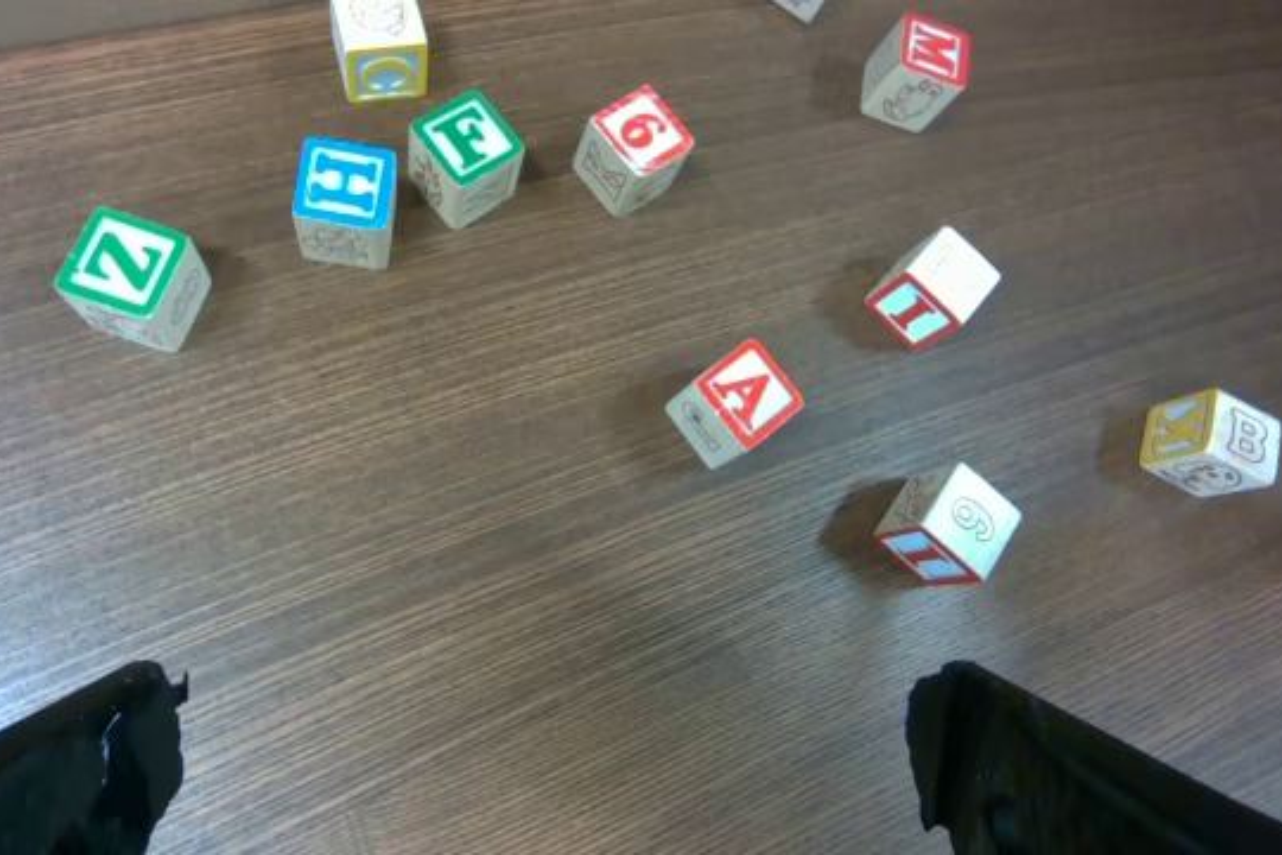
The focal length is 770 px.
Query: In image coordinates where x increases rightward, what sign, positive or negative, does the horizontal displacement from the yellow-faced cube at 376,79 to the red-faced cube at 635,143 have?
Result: Positive
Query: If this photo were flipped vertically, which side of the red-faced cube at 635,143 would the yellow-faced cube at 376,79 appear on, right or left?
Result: Left
